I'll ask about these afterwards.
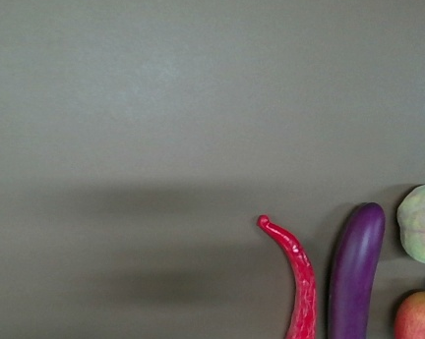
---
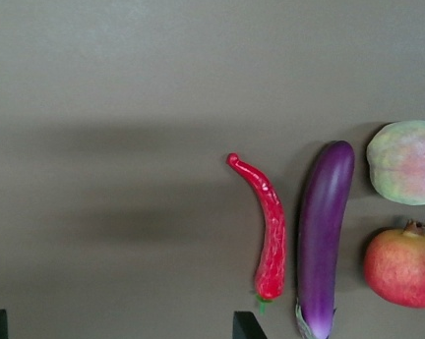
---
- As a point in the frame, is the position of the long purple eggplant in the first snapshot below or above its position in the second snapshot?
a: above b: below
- b
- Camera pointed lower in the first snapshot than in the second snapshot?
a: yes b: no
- b
